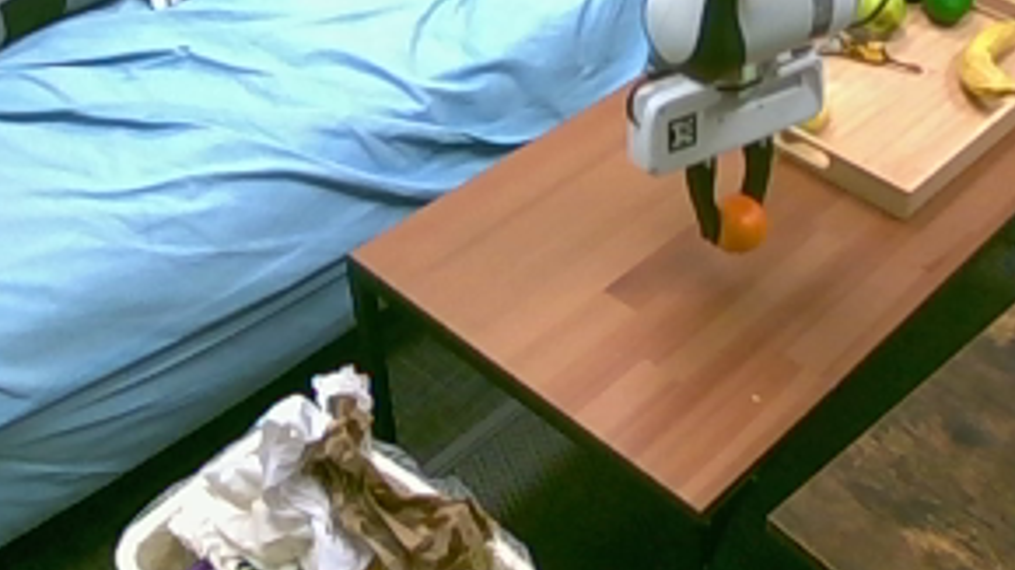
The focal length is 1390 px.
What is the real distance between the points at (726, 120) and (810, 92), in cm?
9.5
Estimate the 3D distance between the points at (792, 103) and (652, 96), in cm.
15.2
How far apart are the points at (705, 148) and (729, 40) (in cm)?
21.2
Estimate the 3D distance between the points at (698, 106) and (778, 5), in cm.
18.1
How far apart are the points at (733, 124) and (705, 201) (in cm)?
7.9
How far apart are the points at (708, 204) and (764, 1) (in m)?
0.275
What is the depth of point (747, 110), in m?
1.246
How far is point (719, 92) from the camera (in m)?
1.218
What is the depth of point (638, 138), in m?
1.207
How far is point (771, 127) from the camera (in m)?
1.269
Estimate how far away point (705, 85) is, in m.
1.210
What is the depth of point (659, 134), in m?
1.200
